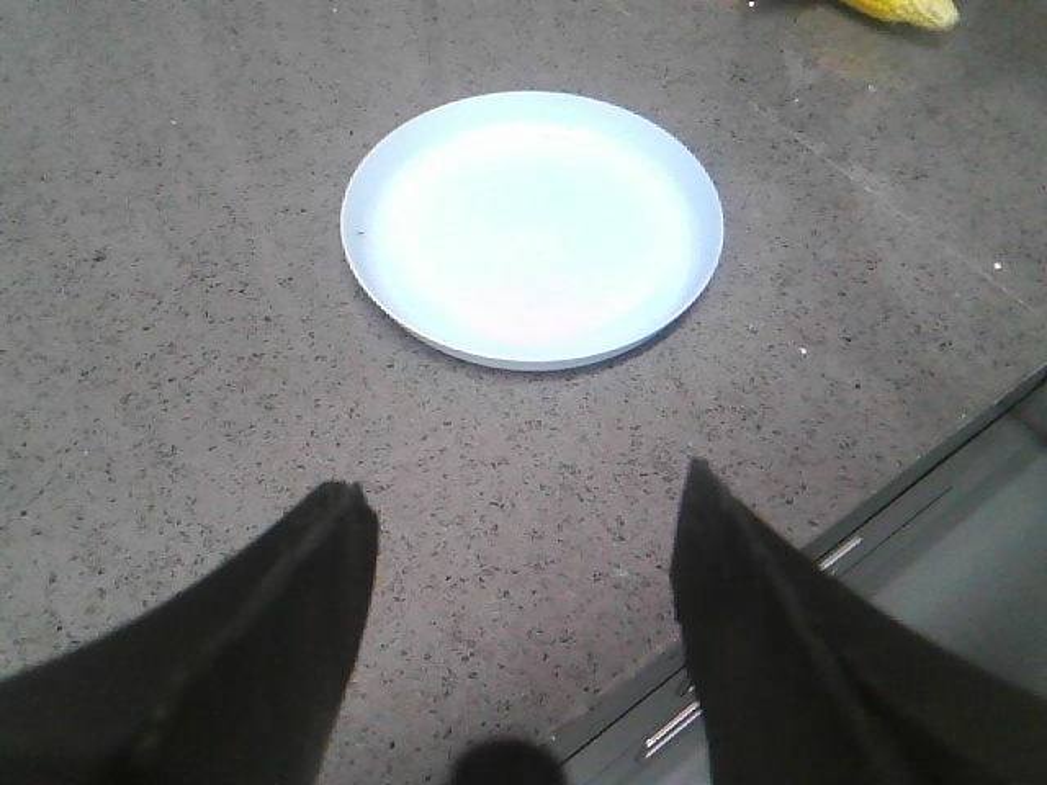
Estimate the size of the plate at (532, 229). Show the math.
True span ≈ 18.2 cm
Edges: (342, 231), (722, 231)
Span in pixels = 722 − 342 = 380 px
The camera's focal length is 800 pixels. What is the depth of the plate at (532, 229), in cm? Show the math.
Distance = focal length × true span ÷ span in pixels = 800 × 18.2 ÷ 380 = 38.3 cm
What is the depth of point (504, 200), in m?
0.42
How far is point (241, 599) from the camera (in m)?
0.08
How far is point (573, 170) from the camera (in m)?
0.43
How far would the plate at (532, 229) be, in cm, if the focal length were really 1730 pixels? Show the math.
Distance = focal length × true span ÷ span in pixels = 1730 × 18.2 ÷ 380 = 82.9 cm
